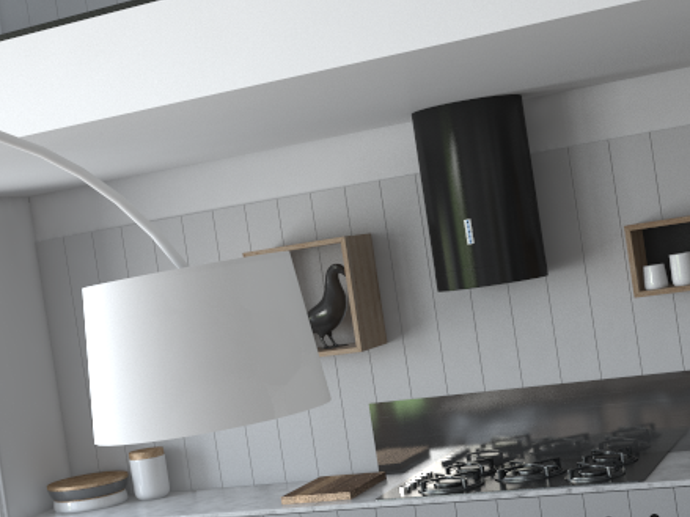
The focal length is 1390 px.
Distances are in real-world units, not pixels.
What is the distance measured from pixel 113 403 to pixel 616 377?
3.23 metres

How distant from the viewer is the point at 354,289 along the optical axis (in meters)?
5.40

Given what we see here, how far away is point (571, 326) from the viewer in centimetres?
539

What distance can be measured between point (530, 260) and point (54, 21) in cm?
202

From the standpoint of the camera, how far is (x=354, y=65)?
3.66 meters

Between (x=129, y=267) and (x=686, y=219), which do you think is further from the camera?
(x=129, y=267)

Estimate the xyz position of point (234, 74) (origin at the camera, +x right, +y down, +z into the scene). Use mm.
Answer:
(-300, -496, 3753)

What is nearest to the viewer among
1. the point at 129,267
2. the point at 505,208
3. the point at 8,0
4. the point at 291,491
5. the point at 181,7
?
the point at 181,7

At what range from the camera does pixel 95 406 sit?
251cm

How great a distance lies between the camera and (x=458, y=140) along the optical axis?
5.08m

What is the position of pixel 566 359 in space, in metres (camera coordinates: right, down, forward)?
(0.85, 0.39, 5.40)

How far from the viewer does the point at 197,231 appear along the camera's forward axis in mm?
5949

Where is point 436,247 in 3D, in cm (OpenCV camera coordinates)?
(33, -4, 520)

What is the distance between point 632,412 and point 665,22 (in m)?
1.93

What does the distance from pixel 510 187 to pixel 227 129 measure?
3.51ft

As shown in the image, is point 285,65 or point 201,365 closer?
point 201,365

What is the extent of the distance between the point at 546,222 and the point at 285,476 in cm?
154

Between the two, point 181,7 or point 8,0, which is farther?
point 8,0

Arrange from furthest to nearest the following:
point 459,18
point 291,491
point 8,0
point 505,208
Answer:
point 291,491 > point 505,208 > point 8,0 > point 459,18

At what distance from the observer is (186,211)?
597 cm

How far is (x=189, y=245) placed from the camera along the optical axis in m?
5.97

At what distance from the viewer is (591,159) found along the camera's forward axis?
5.33 meters

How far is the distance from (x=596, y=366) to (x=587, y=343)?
10 cm
